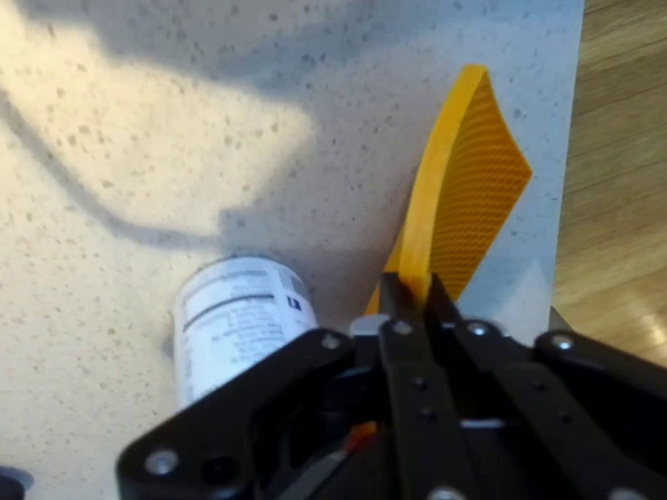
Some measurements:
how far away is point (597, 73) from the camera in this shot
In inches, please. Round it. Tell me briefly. Along the camera's viewing axis, point (597, 73) is 54 inches out.
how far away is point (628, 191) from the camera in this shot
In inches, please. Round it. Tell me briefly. Along the camera's viewing axis, point (628, 191) is 66 inches out.
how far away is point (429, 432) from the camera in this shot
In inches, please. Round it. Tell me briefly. Along the camera's viewing axis, point (429, 432) is 3 inches out.
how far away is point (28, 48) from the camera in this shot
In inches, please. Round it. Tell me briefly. Along the camera's viewing axis, point (28, 48) is 7 inches out.
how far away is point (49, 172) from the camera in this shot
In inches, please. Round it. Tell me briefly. Along the camera's viewing axis, point (49, 172) is 8 inches out.
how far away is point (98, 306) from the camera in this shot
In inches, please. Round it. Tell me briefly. Along the camera's viewing axis, point (98, 306) is 10 inches out.
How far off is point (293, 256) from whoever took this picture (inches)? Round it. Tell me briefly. In this image, the depth of point (293, 256) is roughly 11 inches.
